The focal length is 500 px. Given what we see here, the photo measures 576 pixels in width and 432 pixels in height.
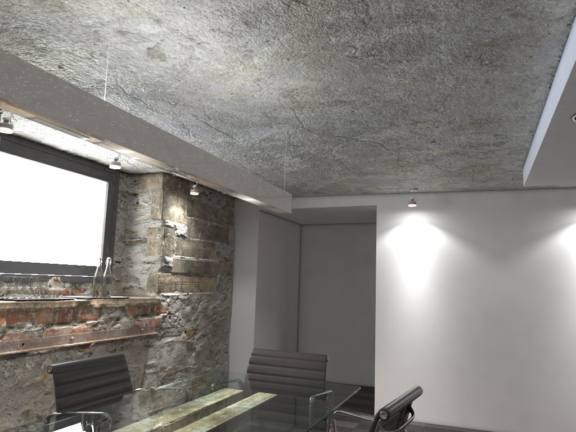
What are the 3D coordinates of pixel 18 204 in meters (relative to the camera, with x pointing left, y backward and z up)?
(1.83, -3.40, 0.08)

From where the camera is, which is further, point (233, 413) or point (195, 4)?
point (233, 413)

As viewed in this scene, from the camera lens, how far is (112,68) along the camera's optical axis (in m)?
2.22

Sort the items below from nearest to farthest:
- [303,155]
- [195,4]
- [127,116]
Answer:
[127,116], [195,4], [303,155]

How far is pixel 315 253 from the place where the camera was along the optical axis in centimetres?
661

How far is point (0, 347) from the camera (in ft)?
9.14

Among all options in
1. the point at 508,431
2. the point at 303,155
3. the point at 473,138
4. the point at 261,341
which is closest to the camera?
the point at 473,138

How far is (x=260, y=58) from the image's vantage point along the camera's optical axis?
6.79 feet

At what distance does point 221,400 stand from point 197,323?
104 inches

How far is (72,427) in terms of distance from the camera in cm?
173

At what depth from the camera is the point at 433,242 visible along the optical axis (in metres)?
4.77

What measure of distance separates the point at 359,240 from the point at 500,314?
7.40 feet

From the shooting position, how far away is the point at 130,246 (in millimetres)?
4366

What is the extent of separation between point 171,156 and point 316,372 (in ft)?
5.20

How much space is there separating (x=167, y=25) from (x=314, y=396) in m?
1.72

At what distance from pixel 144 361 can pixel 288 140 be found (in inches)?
85.2

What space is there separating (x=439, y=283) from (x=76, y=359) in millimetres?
3168

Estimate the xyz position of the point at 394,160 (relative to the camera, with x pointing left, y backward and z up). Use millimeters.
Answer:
(-781, -3675, 408)

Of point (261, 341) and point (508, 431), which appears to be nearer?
point (508, 431)

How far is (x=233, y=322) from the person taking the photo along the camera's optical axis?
541 cm

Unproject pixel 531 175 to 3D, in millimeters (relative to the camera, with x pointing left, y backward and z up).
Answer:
(-1652, -3387, 277)

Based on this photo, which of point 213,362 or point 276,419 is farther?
point 213,362

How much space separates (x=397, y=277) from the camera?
485cm
